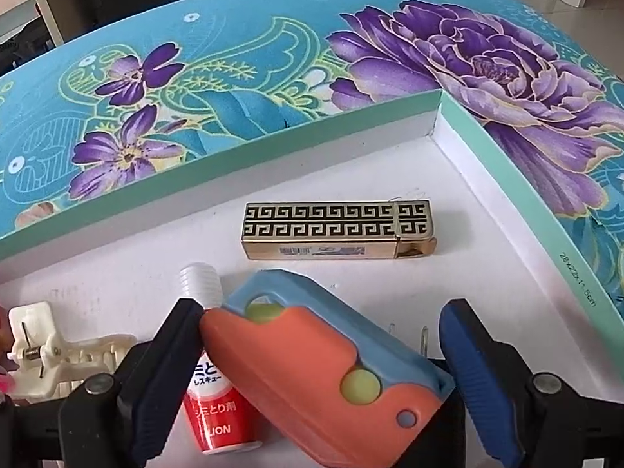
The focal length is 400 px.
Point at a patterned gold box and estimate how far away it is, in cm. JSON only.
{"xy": [301, 228], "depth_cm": 16.4}
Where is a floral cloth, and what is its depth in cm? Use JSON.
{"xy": [179, 83], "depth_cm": 24.5}
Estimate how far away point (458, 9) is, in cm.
29.1
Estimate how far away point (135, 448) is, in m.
0.06
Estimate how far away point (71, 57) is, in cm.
27.1
